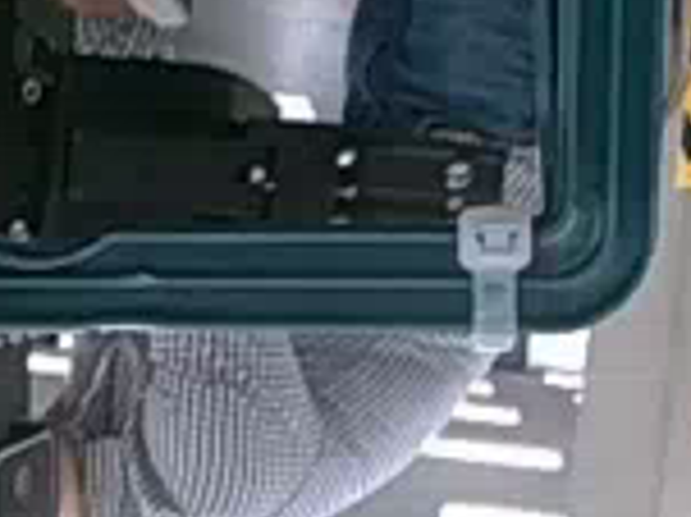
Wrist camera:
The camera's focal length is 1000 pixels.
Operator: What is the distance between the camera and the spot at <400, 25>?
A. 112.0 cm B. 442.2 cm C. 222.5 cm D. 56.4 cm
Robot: A
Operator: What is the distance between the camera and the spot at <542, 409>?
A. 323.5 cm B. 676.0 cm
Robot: A
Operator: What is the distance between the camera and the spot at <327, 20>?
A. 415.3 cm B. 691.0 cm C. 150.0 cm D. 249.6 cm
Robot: A
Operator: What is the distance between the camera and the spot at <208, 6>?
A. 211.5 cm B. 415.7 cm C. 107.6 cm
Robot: B
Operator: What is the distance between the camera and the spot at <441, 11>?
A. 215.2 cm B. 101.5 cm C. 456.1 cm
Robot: B
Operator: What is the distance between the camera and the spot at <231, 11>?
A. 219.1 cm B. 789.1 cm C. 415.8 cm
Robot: C
